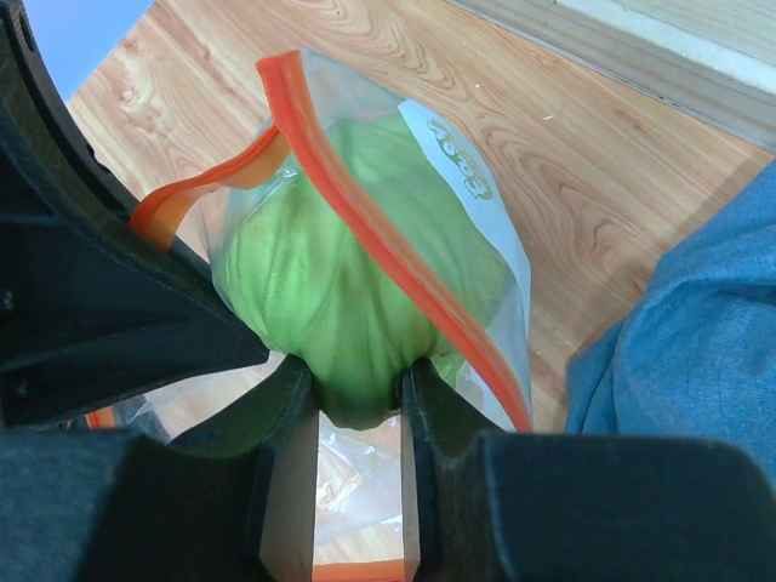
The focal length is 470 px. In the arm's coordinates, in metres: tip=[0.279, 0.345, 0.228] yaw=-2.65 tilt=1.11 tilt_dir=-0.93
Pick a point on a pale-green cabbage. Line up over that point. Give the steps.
Pale-green cabbage: pixel (340, 291)
Spot straight below the gripper: (364, 349)
Gap right in the picture ≈ 0.009 m (measured in the arm's xy plane; from this camera angle, the point appears left of the landing spot)
Gap up in the picture ≈ 0.009 m
Picture right, in the arm's axes = (cos(yaw), sin(yaw)) = (cos(-2.65), sin(-2.65)) = (-0.882, -0.472)
Picture up, in the arm's axes = (-sin(yaw), cos(yaw)) = (0.472, -0.882)
Move = gap right × picture right + gap up × picture up = 0.009 × (-0.882, -0.472) + 0.009 × (0.472, -0.882) = (-0.004, -0.012) m
Target = tip + move = (0.279, 0.345) + (-0.004, -0.012) = (0.275, 0.333) m
Distance to move = √((-0.004)² + (-0.012)²) = 0.013 m
Lined up before the move (within 0.02 m)? 0.013 < 0.02, so yes
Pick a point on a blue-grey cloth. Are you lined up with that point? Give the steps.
Blue-grey cloth: pixel (691, 352)
Spot straight below the gripper: (364, 349)
Gap right in the picture ≈ 0.123 m
Gap up in the picture ≈ 0.005 m
Picture right, in the arm's axes = (cos(yaw), sin(yaw)) = (cos(-2.65), sin(-2.65)) = (-0.882, -0.472)
Picture up, in the arm's axes = (-sin(yaw), cos(yaw)) = (0.472, -0.882)
Move = gap right × picture right + gap up × picture up = 0.123 × (-0.882, -0.472) + 0.005 × (0.472, -0.882) = (-0.106, -0.062) m
Target = tip + move = (0.279, 0.345) + (-0.106, -0.062) = (0.173, 0.283) m
Distance to move = √((-0.106)² + (-0.062)²) = 0.123 m
Lined up (within 0.02 m)? 0.123 ≥ 0.02, so no
